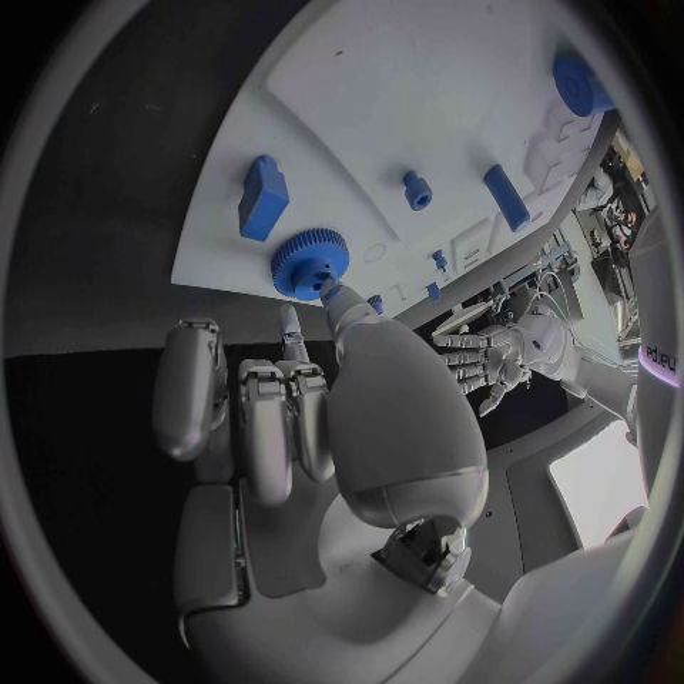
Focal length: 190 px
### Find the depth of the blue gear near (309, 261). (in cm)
It's roughly 12.5 cm from the lens.

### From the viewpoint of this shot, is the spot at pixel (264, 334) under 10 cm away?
No.

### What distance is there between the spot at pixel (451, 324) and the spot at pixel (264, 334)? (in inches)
Straight line: 68.1 in.

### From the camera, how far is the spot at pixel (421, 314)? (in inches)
20.3 in, roughly.

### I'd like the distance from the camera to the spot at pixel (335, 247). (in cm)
Roughly 12.4 cm.

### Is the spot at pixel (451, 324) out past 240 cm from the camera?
No.

